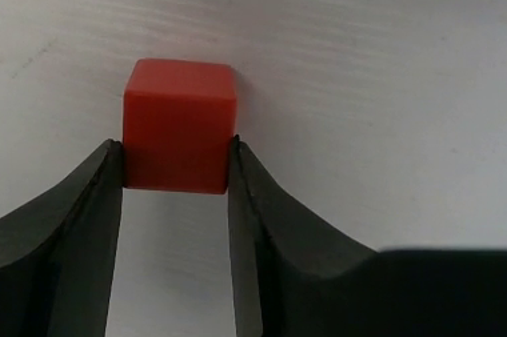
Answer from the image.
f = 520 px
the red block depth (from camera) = 5.4 in
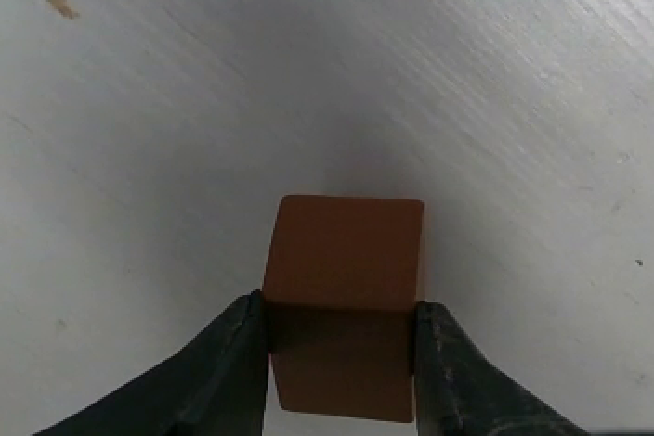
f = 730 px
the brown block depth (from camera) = 5.4 in
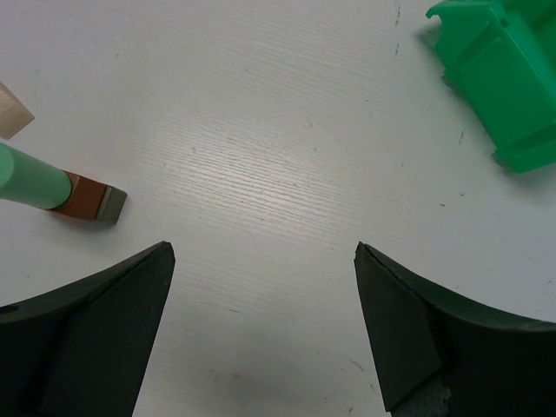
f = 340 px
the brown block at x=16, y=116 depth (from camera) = 11.1 in
